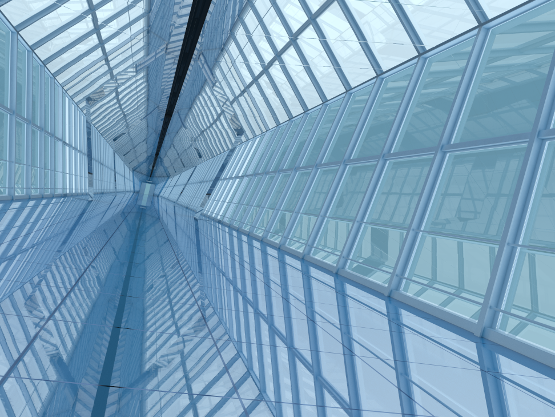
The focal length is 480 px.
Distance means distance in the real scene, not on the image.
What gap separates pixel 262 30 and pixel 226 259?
3.80m

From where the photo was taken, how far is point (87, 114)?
2201 cm

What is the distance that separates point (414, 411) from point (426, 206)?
5.04 m

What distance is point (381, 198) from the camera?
3375 cm

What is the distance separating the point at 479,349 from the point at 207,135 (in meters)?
21.1

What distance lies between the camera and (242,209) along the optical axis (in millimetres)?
34012

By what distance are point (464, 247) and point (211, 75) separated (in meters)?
33.7

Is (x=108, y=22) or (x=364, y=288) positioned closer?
(x=364, y=288)

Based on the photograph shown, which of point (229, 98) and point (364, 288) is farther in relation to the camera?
point (229, 98)

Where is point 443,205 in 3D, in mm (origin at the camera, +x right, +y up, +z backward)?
(12818, 271, -38780)

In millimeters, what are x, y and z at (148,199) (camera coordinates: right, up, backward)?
(-12827, 988, -50028)

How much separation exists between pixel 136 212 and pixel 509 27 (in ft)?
138

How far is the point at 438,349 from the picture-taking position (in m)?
4.47

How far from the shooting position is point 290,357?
3.43 metres

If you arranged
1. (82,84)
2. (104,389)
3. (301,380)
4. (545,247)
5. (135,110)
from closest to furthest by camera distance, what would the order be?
(104,389) < (301,380) < (82,84) < (135,110) < (545,247)

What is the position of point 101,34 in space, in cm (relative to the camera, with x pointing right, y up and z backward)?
(-392, 372, -1017)

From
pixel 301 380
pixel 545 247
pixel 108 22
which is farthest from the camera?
pixel 545 247

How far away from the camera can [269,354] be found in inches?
133

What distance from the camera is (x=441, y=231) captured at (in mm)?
38559

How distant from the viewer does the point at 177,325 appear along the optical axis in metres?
3.67

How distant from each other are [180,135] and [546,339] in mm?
36567

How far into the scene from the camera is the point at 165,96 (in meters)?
14.3

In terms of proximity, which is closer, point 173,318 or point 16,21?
point 173,318
